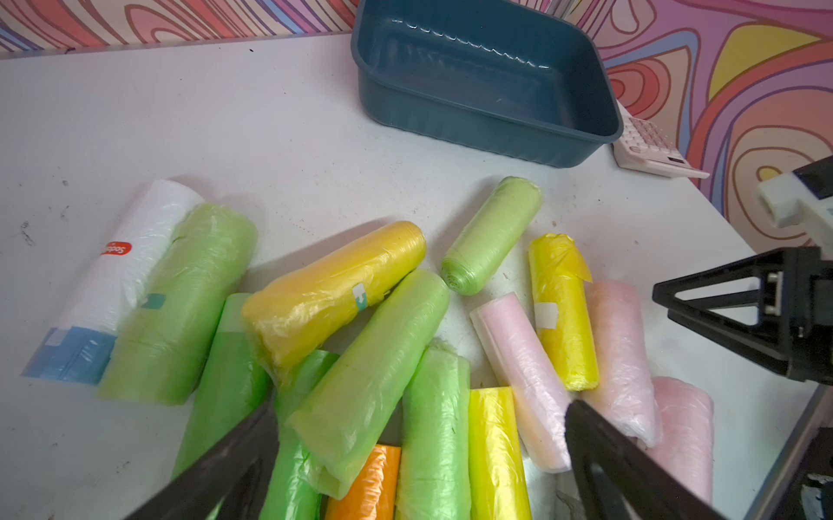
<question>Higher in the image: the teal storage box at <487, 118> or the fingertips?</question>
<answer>the teal storage box at <487, 118></answer>
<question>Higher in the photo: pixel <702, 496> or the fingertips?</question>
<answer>the fingertips</answer>
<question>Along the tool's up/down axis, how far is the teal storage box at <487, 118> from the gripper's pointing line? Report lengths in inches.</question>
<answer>up 2.7 inches</answer>
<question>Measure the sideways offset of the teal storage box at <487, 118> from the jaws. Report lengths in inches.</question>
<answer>right 3.2 inches</answer>
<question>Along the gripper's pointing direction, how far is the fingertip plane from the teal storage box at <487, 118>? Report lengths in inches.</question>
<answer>12.1 inches</answer>
